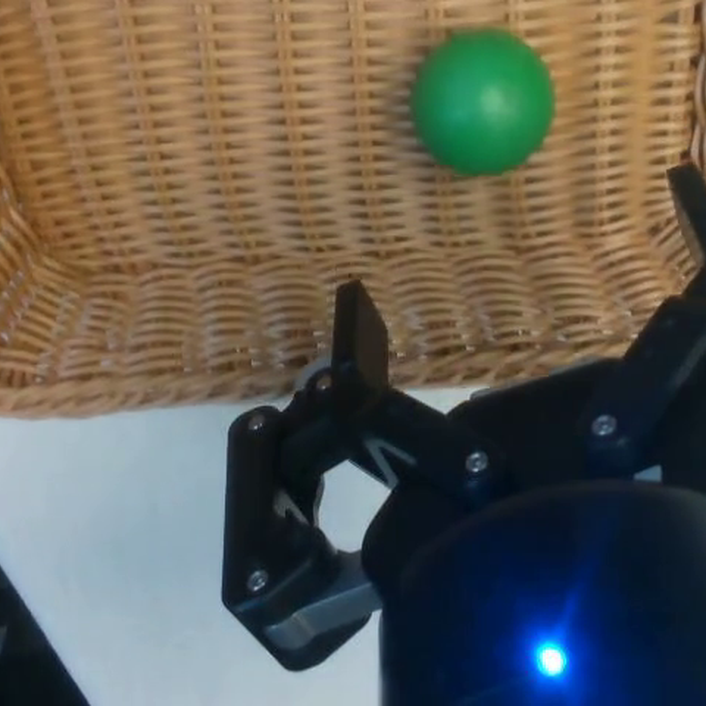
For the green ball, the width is 45 millimetres.
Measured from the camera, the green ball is 275 millimetres away.
